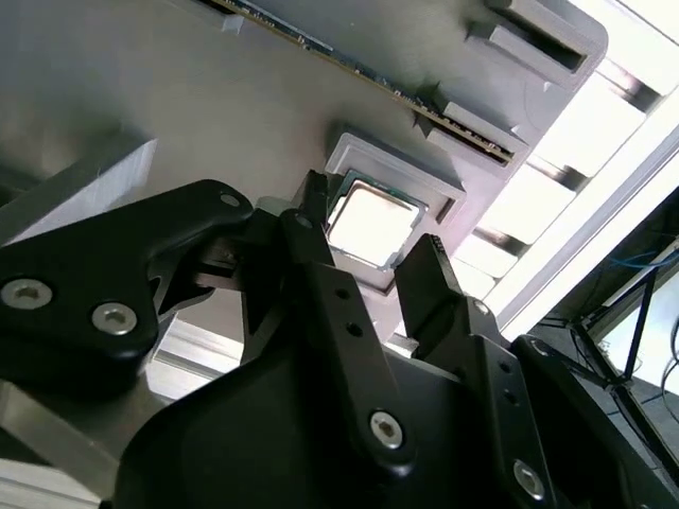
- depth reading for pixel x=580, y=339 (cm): 112.9
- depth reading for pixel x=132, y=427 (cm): 6.2
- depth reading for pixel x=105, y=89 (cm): 16.4
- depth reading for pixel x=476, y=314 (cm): 11.5
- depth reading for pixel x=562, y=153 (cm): 18.0
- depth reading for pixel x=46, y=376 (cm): 6.1
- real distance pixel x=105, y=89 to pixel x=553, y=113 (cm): 17.8
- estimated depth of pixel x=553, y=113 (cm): 16.5
